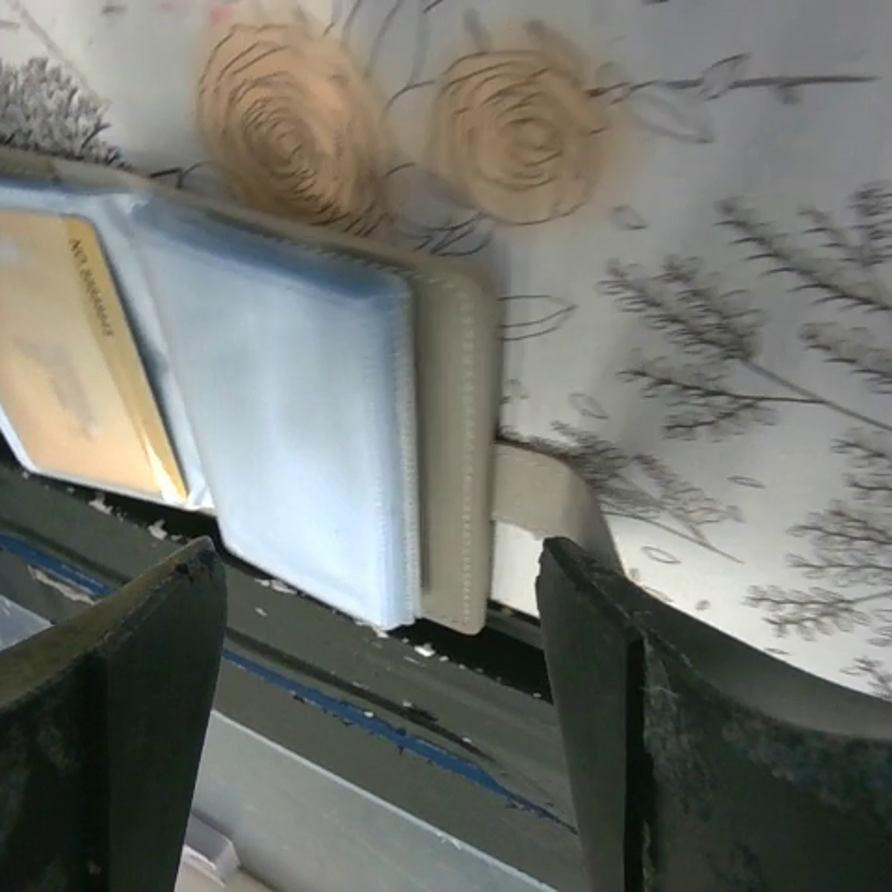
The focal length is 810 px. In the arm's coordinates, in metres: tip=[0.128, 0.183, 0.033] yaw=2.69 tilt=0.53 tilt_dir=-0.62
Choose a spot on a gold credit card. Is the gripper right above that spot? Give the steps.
Gold credit card: pixel (19, 264)
Going straight down, the gripper lands at: (440, 472)
Error right in the picture ≈ -0.104 m
Error up in the picture ≈ 0.022 m
Picture right, in the arm's axes = (cos(yaw), sin(yaw)) = (cos(2.69), sin(2.69)) = (-0.900, 0.436)
Picture up, in the arm's axes = (-sin(yaw), cos(yaw)) = (-0.436, -0.900)
Move = error right × picture right + error up × picture up = -0.104 × (-0.900, 0.436) + 0.022 × (-0.436, -0.900) = (0.084, -0.065) m
New position = tip + move = (0.128, 0.183) + (0.084, -0.065) = (0.212, 0.118) m
Length of the move = √(0.084² + (-0.065)²) = 0.106 m
Lined up (within 0.02 m)? 0.106 ≥ 0.02, so no
